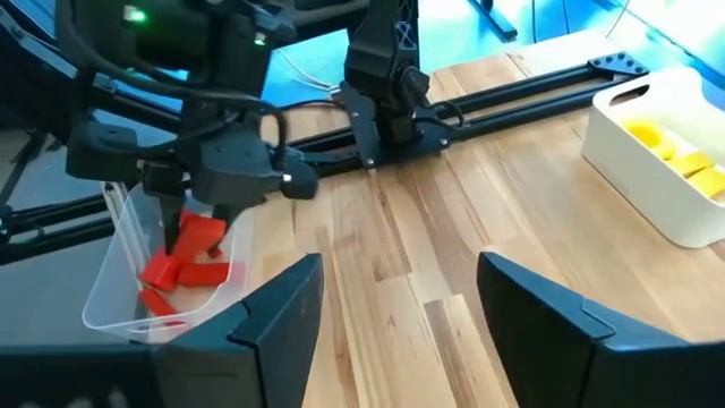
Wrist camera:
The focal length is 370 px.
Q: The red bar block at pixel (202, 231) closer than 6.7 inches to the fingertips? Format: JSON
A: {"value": false}
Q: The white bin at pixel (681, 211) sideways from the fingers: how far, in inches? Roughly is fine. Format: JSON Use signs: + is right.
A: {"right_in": 12}
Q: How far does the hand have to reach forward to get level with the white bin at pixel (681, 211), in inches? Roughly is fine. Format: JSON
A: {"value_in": 10}
